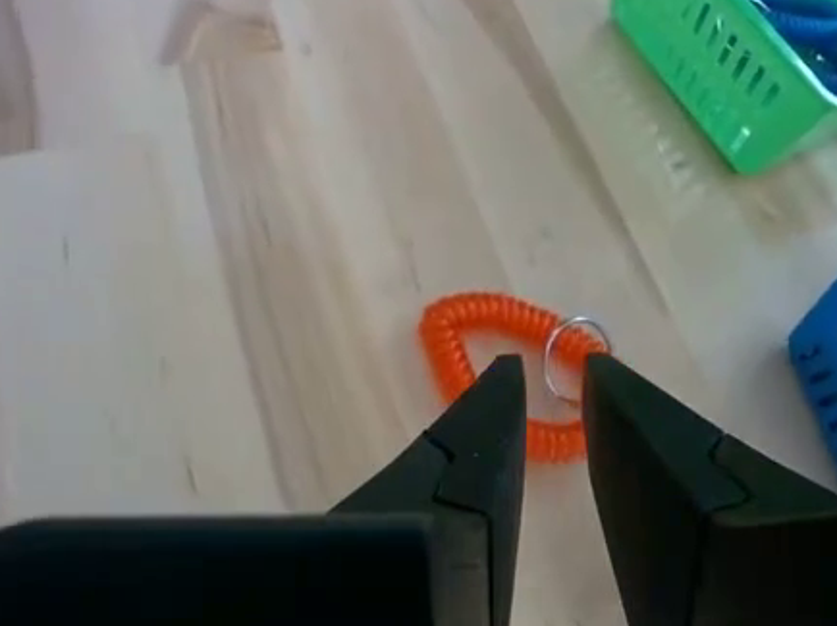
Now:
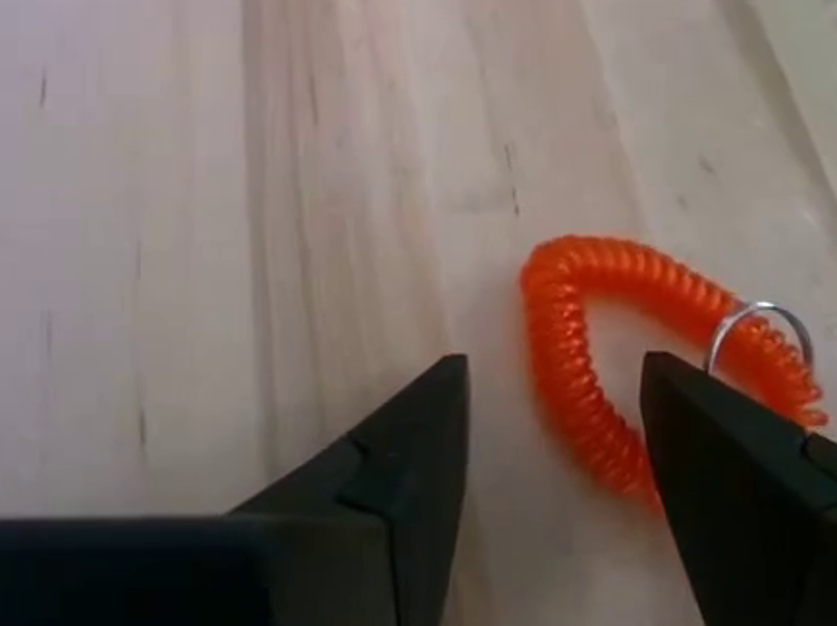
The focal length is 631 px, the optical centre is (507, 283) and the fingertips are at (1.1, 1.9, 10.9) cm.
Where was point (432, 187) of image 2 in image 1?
[356, 278]
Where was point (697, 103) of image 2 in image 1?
[534, 187]
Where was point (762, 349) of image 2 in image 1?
[579, 347]
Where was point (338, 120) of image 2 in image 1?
[283, 239]
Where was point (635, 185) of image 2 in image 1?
[498, 253]
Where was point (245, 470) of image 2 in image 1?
[267, 487]
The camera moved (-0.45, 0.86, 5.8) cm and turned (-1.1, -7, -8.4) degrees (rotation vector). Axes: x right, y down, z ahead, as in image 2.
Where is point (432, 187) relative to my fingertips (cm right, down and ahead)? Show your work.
Same point in image 1: (356, 278)
Lens distortion: small
Without the rotation = (356, 278) rotated by (1.1, 7, 8.4) degrees = (438, 250)
Parallax in y = 250 - 187 = 63 px
Pixels from centre = 250 - 283 = -33 px
Depth = (focal length * move down - pixels from centre * move ahead) / parallax = (631 * 0.86 - (-33) * 5.8) / 63 = (542.66 - (-191.4)) / 63 = 734.06 / 63 = 11.7 cm
Right of the camera = (x - centre x) * depth / focal length = (432 - 507) * 11.7 / 631 = -1.4 cm
Down from the camera = (y - centre y) * depth / focal length = (187 - 283) * 11.7 / 631 = -1.8 cm
From the fingertips = (right, down, depth) - fingertips = (-1.4, -1.8, 11.7) - (1.1, 1.9, 10.9) = (-2.5, -3.7, 0.8) cm
Would closing now pinch that exact spot? no
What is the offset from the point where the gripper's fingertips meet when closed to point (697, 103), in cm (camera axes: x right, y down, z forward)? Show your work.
Same point in image 1: (534, 187)
Lens distortion: small
Without the rotation = (534, 187) rotated by (1.1, 7, 8.4) degrees = (627, 184)
Parallax in y = 184 - 103 = 81 px
Pixels from centre = 184 - 283 = -99 px
Depth = (focal length * move down - pixels from centre * move ahead) / parallax = (631 * 0.86 - (-99) * 5.8) / 81 = (542.66 - (-574.2)) / 81 = 1116.86 / 81 = 13.8 cm
Right of the camera = (x - centre x) * depth / focal length = (697 - 507) * 13.8 / 631 = 4.2 cm
Down from the camera = (y - centre y) * depth / focal length = (103 - 283) * 13.8 / 631 = -3.9 cm
From the fingertips = (right, down, depth) - fingertips = (4.2, -3.9, 13.8) - (1.1, 1.9, 10.9) = (3.1, -5.8, 2.9) cm
Would closing now pinch that exact spot? no
